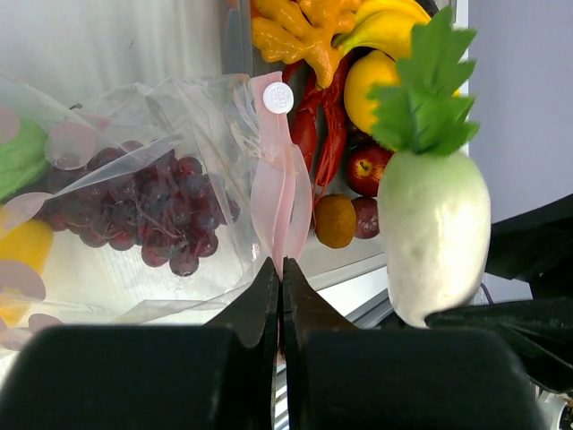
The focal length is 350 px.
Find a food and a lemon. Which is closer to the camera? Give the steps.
Food: at (335, 215), depth ≈ 42.9 cm
Lemon: at (374, 67), depth ≈ 38.0 cm
Compare the depths: 38.0 < 42.9
Closer: lemon
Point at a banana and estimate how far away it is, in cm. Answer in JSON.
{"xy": [385, 31], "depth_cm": 34.0}
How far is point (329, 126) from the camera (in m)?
0.419
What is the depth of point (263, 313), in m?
0.085
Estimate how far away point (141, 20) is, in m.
0.309
